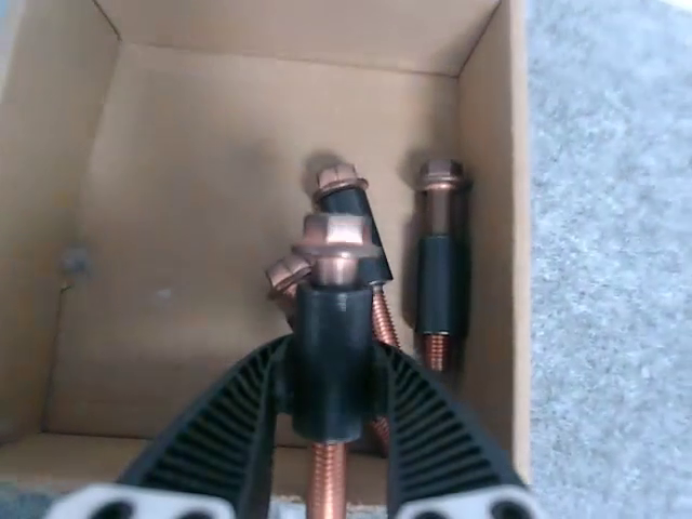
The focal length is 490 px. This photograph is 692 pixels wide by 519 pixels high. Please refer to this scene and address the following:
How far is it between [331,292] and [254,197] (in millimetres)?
91

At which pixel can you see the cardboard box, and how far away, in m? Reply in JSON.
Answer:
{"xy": [217, 32], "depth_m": 0.180}

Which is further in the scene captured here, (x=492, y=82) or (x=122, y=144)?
(x=122, y=144)

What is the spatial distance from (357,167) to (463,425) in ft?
0.399

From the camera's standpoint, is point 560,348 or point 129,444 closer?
point 129,444

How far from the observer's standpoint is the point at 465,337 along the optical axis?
0.171 metres

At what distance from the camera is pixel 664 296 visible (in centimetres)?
19.2

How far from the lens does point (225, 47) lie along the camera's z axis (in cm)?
18.9

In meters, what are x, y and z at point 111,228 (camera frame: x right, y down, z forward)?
(-0.091, -0.011, 0.180)

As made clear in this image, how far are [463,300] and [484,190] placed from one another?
3.8cm

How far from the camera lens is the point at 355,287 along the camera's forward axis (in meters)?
0.112

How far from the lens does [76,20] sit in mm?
157

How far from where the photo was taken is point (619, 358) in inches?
7.30

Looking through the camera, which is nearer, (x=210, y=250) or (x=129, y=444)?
(x=129, y=444)

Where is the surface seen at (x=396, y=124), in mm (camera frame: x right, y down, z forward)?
(15, -55, 197)

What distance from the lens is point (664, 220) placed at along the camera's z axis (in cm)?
19.9

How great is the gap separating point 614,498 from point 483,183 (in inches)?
4.80

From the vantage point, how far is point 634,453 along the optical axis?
17.8 cm
